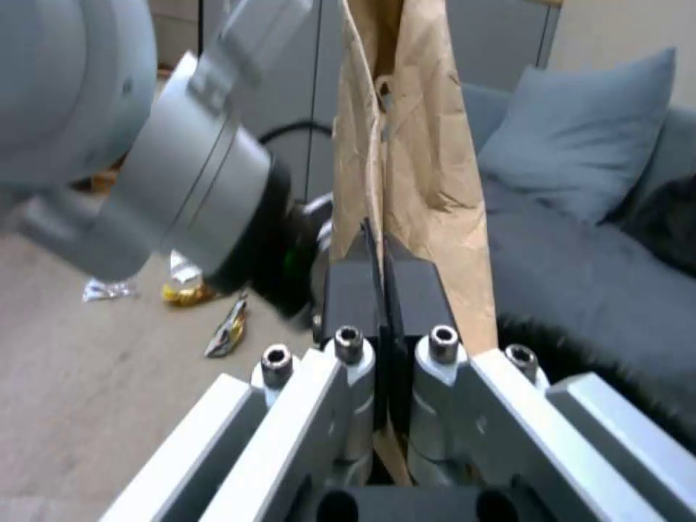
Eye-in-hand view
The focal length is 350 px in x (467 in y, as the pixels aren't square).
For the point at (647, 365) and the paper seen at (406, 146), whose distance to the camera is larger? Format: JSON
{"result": "point at (647, 365)"}
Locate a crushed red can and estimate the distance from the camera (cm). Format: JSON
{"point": null, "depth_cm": null}
